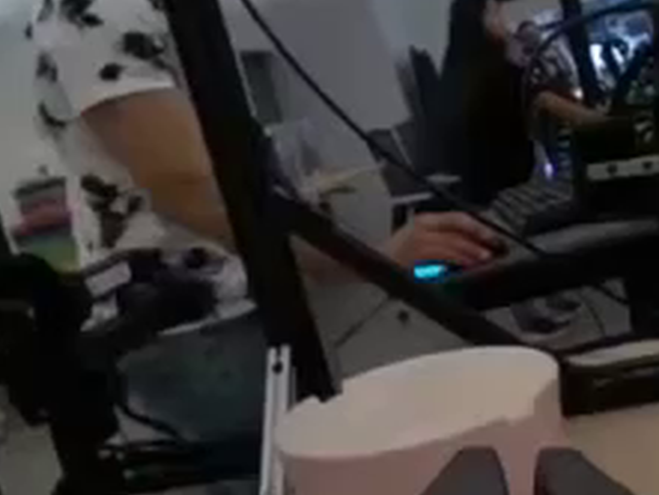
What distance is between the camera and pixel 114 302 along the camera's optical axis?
0.90 m

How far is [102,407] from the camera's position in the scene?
2.960ft

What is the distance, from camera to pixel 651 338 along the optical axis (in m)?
0.86

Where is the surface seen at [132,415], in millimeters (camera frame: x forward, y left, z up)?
(923, 183, -160)

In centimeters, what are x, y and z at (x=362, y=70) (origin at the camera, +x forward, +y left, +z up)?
(397.1, -14.2, 70.8)

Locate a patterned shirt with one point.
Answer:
[144, 67]

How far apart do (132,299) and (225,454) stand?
16.2cm

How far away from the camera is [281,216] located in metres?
0.77

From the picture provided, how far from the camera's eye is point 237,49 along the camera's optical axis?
0.80 metres

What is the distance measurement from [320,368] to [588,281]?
1.287 ft

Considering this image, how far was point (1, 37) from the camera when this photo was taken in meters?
3.61

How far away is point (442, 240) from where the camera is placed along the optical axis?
1.11 meters

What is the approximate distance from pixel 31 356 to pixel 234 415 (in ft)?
0.61

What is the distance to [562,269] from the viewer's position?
1040mm
